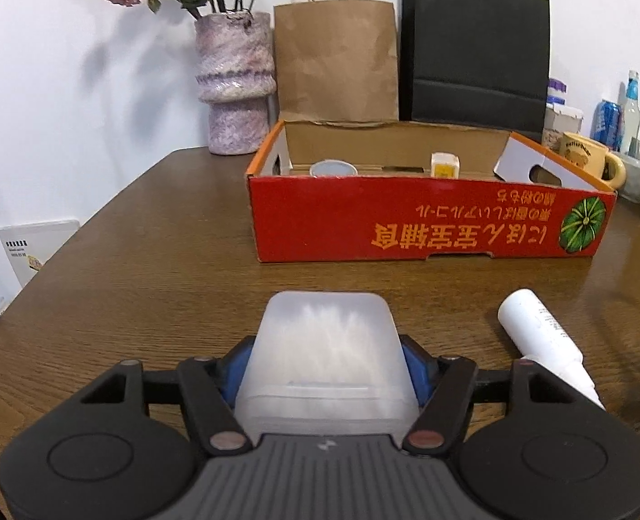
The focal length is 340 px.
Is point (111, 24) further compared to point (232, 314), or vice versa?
point (111, 24)

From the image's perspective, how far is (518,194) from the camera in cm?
22.1

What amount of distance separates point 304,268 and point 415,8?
17.43 inches

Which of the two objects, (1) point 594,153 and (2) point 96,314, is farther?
(1) point 594,153

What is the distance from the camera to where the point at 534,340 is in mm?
153

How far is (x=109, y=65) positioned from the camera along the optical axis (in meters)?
0.52

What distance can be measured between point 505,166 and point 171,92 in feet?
2.00

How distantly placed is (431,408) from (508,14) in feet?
1.97

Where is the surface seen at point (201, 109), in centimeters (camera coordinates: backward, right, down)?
(-58.7, -23.2, -29.2)

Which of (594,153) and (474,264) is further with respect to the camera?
(594,153)

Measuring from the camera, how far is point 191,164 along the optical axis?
50.2cm

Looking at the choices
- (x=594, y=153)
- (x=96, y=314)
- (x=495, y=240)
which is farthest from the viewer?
(x=594, y=153)

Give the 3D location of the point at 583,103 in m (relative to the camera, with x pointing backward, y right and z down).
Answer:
(-0.535, 0.601, -0.360)

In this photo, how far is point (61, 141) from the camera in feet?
1.97

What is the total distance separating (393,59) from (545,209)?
392 mm

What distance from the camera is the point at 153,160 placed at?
2.111 feet

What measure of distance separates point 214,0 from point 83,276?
45.3cm

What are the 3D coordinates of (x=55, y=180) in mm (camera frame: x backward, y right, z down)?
(-654, -679, -201)

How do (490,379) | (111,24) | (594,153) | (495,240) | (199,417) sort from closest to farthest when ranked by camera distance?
(199,417)
(490,379)
(495,240)
(594,153)
(111,24)

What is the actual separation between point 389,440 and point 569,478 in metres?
0.04

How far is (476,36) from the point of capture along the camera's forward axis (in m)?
0.41

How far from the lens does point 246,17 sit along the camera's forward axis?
40.0 centimetres

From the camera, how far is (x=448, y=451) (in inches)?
2.22
